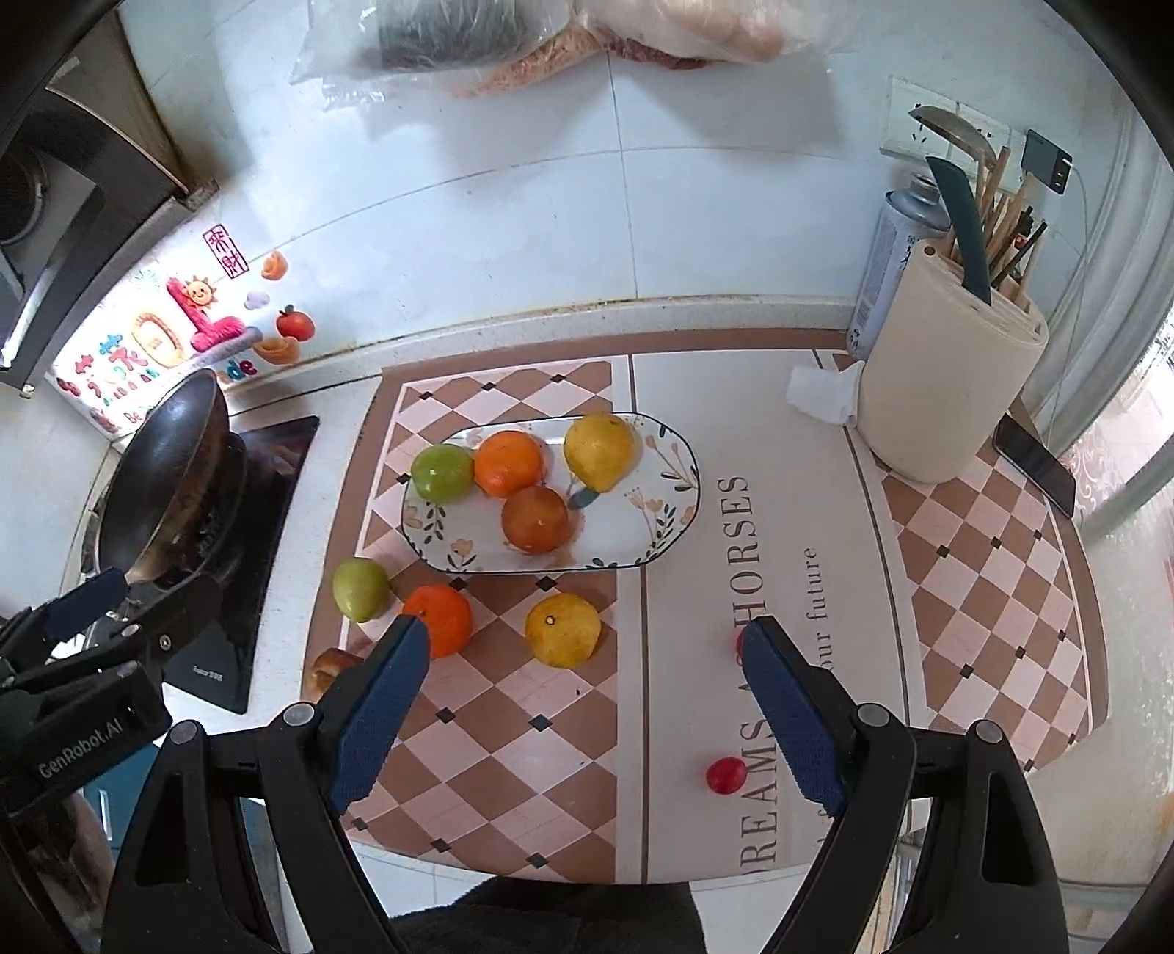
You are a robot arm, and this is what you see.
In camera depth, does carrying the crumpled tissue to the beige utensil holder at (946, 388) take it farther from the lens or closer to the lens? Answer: closer
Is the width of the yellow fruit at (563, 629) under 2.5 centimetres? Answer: no
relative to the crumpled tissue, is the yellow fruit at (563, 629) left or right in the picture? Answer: left
